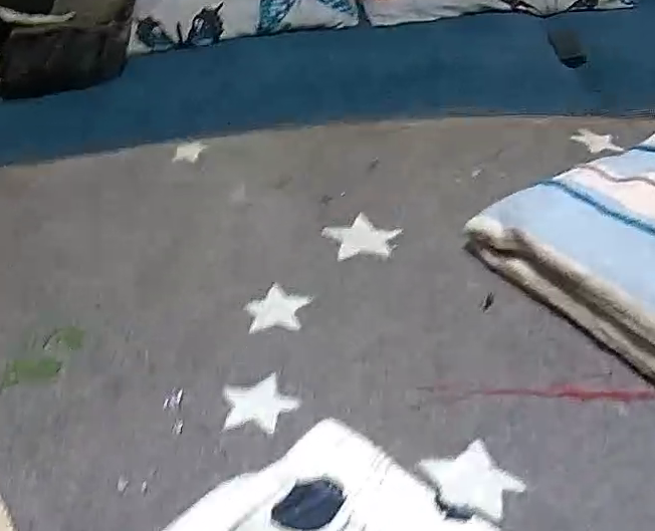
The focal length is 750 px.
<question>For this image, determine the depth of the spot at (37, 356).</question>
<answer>~26.4cm</answer>
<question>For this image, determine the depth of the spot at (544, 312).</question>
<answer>~24.9cm</answer>
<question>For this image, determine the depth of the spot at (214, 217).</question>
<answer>~32.2cm</answer>
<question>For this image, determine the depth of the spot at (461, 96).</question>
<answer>~114.6cm</answer>
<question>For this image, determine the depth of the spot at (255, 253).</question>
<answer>~29.5cm</answer>
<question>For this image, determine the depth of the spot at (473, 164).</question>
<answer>~33.2cm</answer>
